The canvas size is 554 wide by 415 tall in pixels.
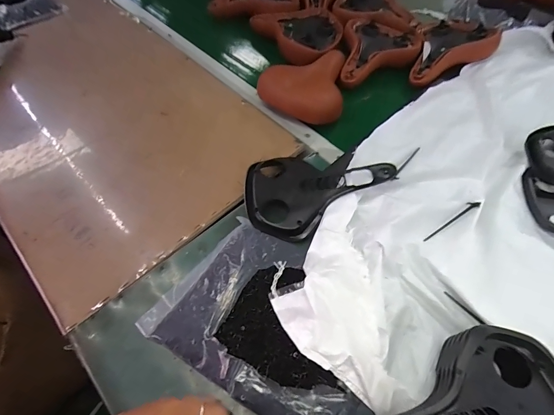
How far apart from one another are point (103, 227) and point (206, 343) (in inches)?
11.03

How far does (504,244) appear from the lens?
46.6cm

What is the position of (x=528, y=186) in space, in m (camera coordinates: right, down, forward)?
(0.445, -0.037, 0.544)

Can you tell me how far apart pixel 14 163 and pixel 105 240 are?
0.27 meters

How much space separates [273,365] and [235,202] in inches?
10.42

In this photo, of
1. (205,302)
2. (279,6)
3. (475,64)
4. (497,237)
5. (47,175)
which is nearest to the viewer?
(205,302)

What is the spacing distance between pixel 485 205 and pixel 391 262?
0.20 metres

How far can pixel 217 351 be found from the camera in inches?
14.97

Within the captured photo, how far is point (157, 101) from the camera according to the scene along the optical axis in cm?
68.3

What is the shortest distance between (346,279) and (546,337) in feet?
0.88

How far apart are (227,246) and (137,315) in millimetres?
159

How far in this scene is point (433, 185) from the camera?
0.49 meters

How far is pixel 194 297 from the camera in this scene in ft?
1.42

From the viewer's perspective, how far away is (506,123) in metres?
0.60

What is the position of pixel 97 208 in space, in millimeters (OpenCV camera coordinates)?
(-308, 1, 528)

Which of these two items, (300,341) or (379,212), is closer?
(300,341)

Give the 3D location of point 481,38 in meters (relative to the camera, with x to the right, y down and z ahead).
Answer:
(0.485, -0.401, 0.732)

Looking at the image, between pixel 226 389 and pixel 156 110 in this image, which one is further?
pixel 156 110

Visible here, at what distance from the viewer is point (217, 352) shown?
1.245ft

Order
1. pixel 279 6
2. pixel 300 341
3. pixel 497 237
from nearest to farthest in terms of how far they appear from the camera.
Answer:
pixel 300 341, pixel 497 237, pixel 279 6

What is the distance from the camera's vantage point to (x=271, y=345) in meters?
0.41

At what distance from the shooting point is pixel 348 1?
895 mm
